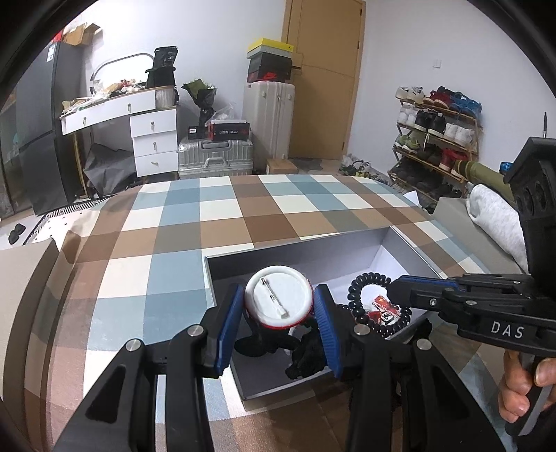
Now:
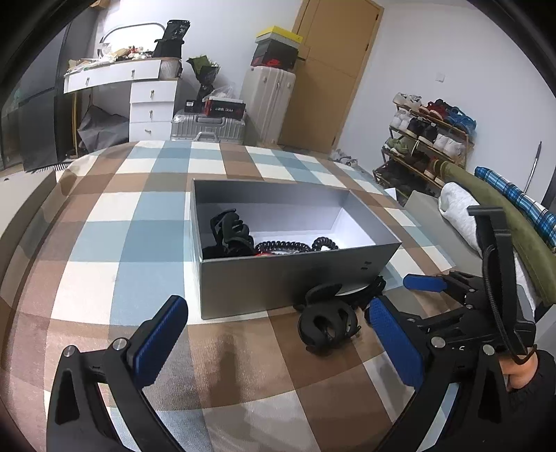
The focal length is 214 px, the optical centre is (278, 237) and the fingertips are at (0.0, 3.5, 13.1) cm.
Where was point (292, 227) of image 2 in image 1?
[326, 276]
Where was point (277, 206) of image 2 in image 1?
[309, 259]
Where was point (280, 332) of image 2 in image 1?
[330, 413]
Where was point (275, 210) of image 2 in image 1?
[307, 264]
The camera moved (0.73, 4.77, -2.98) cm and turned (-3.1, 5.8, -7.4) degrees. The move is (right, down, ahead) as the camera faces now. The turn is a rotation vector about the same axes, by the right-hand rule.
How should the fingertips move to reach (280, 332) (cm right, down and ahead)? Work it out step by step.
Same point in image 1: (330, 413)
Lens distortion: too large to triangulate
Estimated depth ~ 15.2 cm
Right of the camera ~ 0.2 cm
Down from the camera ~ 7.3 cm
Offset = (right, down, depth) - fingertips = (0.2, 7.3, 15.2) - (0.0, 3.5, 13.1) = (0.2, 3.8, 2.1) cm
Would closing now pinch that exact spot? no
